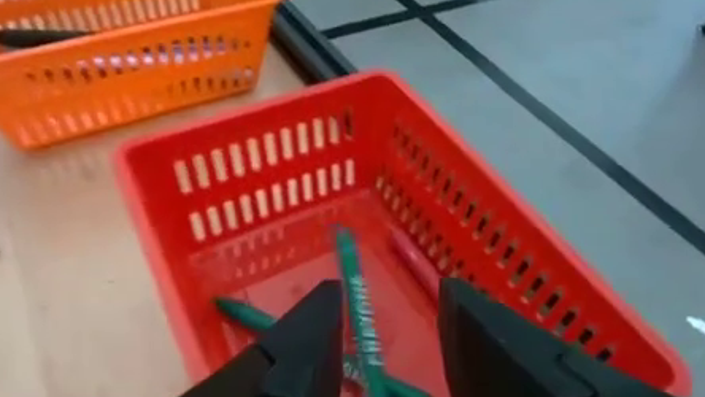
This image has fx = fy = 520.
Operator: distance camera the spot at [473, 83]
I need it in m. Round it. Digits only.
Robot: 1.8
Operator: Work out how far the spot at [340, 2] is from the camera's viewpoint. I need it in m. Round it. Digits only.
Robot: 2.1
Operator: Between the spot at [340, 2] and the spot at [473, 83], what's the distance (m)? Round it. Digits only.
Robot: 0.7
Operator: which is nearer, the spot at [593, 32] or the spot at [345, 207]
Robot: spot at [345, 207]
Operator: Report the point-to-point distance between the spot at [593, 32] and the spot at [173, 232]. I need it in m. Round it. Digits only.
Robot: 2.2
